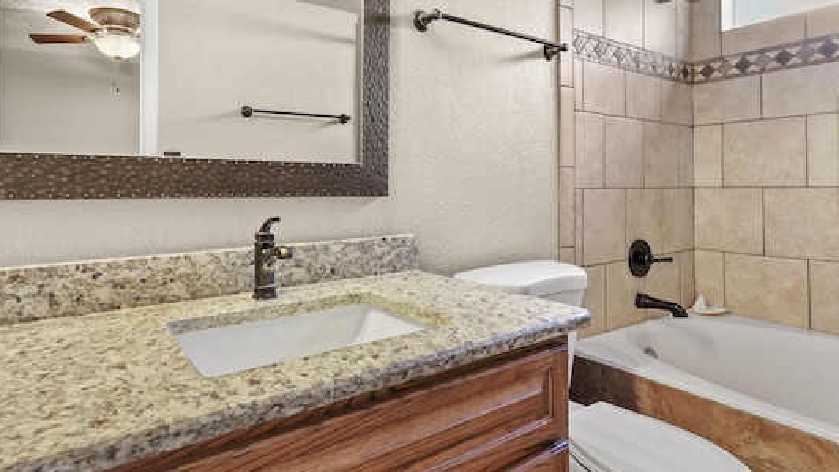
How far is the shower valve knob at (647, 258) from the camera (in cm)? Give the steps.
Edges: (627, 258), (673, 258)
Physical size ≈ 20.3 cm
Apparent size = 673 − 627 = 46 px
Focal length ≈ 470 px
Distance from the camera = focal length × physical size ÷ apparent size = 470 × 20.3 ÷ 46 = 207.4 cm
